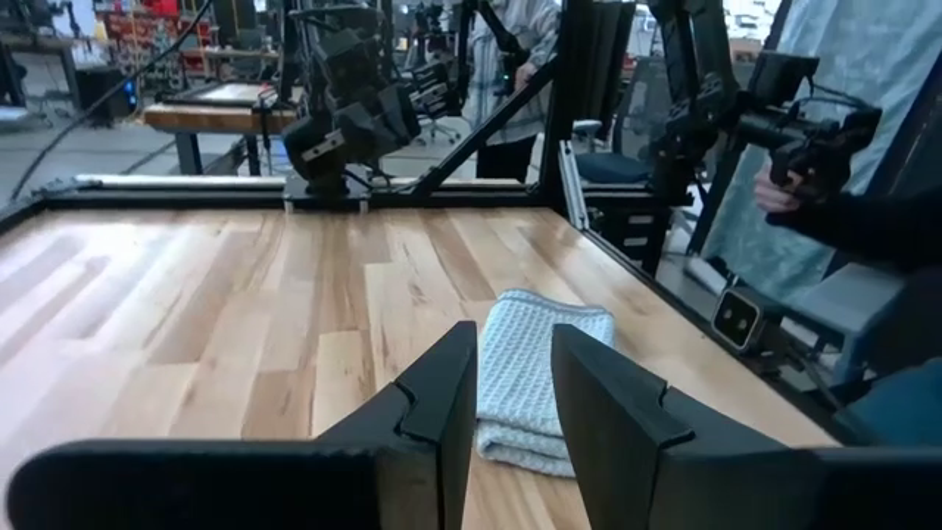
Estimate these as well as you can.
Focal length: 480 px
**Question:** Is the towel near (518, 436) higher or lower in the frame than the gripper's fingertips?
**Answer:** The towel near (518, 436) is lower in the frame.

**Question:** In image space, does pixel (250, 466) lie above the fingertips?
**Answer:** No.

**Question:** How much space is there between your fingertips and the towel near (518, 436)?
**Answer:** It's 20.9 cm.

